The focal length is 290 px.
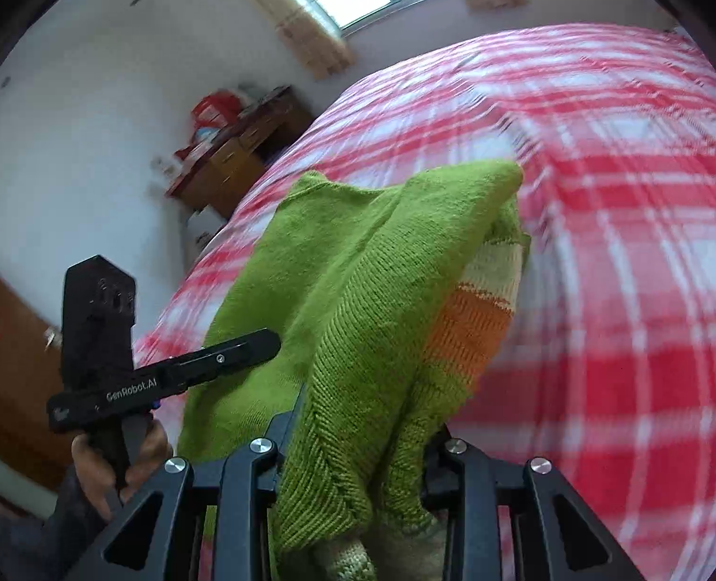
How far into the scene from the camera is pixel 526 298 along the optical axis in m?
0.14

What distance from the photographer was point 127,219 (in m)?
1.50

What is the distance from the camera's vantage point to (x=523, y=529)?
51 mm

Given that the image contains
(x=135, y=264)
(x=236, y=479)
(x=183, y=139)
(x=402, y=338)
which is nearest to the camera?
(x=236, y=479)

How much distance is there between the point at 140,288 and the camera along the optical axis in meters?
1.57

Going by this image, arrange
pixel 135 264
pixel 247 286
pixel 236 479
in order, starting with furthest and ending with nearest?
pixel 135 264
pixel 247 286
pixel 236 479

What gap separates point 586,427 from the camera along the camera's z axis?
0.270 feet

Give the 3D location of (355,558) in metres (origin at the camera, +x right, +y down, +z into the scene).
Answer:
(0.000, 0.078, 0.058)

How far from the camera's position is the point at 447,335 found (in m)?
0.10

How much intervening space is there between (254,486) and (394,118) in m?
0.54

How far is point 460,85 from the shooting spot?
397 millimetres

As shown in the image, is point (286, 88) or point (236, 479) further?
point (286, 88)

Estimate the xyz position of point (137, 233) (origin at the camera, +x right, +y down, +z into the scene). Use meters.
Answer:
(-1.516, -0.433, 1.567)

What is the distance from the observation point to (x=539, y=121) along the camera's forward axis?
22.6 cm

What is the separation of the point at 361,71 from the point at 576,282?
2.35 m

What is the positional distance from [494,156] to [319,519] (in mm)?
288

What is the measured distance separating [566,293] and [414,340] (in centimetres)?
9.8

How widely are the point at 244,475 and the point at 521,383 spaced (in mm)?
117

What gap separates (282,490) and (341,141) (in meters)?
0.55

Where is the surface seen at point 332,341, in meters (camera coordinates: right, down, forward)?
(-0.008, 0.016, 0.089)

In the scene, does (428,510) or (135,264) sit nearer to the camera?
(428,510)

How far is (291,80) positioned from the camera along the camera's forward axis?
1929mm

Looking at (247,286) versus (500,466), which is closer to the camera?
(500,466)
